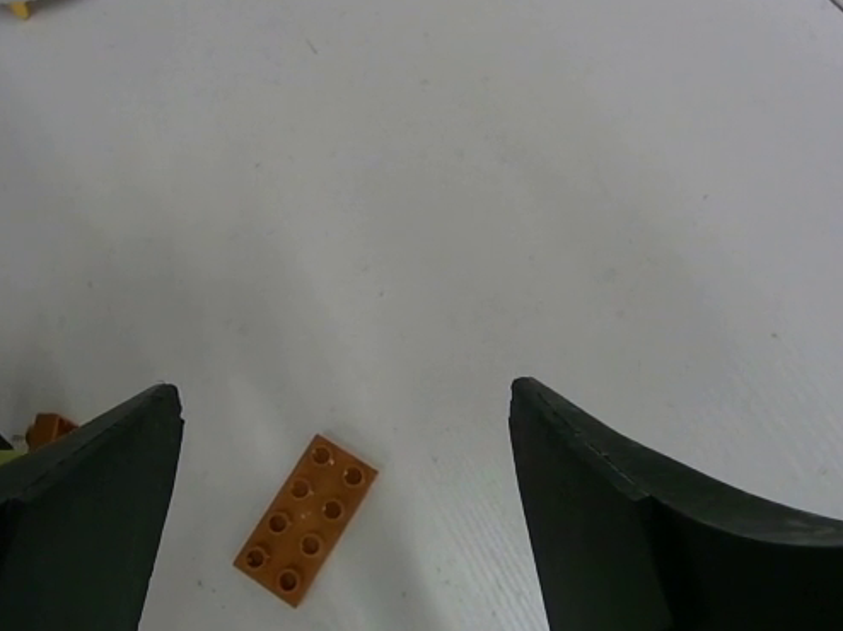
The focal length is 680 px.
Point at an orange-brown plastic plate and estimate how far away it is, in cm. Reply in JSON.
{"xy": [299, 531], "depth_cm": 27.7}
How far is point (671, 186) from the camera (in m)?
0.339
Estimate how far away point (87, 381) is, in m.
0.312
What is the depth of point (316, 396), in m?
0.306
